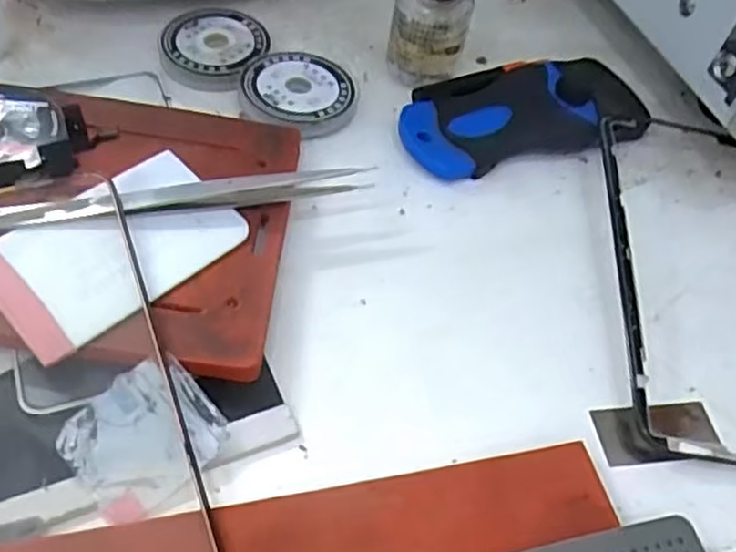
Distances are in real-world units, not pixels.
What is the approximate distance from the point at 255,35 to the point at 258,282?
0.133 metres

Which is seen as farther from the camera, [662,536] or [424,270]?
[424,270]

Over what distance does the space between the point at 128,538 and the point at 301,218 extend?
124 mm

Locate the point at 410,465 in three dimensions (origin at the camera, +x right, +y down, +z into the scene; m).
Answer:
(0.012, 0.056, 0.212)

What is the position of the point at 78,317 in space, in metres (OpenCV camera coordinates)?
(-0.087, 0.012, 0.208)

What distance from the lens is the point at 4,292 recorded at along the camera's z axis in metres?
0.208

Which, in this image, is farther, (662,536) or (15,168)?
(15,168)

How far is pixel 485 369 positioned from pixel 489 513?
0.166 ft

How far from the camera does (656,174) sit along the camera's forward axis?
29.6 centimetres

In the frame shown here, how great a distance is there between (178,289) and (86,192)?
0.166ft

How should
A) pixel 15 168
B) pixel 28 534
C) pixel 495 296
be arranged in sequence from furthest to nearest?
1. pixel 495 296
2. pixel 15 168
3. pixel 28 534

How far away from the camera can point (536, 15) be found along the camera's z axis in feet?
1.163

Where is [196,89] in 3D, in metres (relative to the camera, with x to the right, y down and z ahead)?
(-0.071, -0.077, 0.290)

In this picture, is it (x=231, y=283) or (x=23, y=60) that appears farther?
(x=23, y=60)

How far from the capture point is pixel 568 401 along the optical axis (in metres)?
0.231

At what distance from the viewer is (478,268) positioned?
26.0 cm

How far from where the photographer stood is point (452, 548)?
193 millimetres

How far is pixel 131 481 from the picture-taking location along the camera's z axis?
0.193 m

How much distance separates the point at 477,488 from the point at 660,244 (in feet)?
0.404

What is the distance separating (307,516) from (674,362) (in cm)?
13.3

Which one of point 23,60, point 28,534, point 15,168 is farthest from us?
point 23,60

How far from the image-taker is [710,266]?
0.869 feet

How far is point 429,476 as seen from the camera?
0.206m
